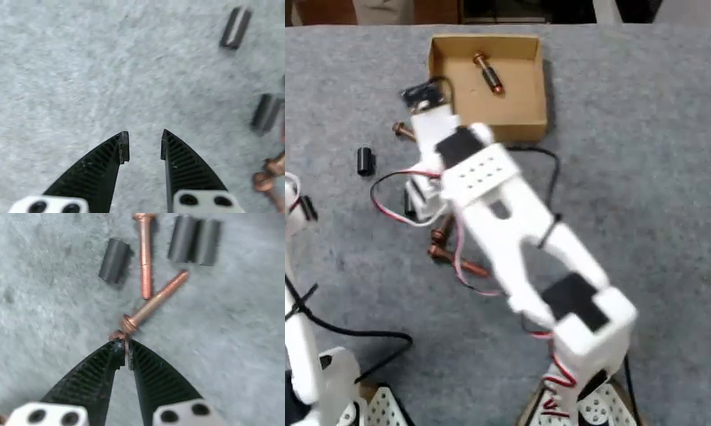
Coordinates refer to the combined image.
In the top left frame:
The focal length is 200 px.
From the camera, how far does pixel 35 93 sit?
0.179 metres

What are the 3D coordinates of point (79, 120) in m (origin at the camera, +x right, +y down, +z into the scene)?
(-0.052, 0.015, 0.182)

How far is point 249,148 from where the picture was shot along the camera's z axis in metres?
0.190

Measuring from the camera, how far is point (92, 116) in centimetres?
18.2

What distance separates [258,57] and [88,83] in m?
0.151

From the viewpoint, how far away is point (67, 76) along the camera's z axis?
6.96 inches

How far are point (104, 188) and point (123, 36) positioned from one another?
12.6 centimetres

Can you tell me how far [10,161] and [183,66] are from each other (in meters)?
0.180

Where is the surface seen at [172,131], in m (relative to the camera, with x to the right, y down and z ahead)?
(0.033, 0.025, 0.184)

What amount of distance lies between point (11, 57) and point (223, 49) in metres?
0.182

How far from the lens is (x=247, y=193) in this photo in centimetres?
19.8

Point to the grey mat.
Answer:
(67, 66)

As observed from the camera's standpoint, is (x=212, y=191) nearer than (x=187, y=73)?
Yes

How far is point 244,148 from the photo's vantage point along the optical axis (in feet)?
0.622

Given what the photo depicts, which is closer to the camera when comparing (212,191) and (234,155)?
(212,191)

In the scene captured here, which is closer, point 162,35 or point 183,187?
point 183,187

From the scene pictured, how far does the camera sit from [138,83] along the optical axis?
178 mm

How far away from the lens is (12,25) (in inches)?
6.73
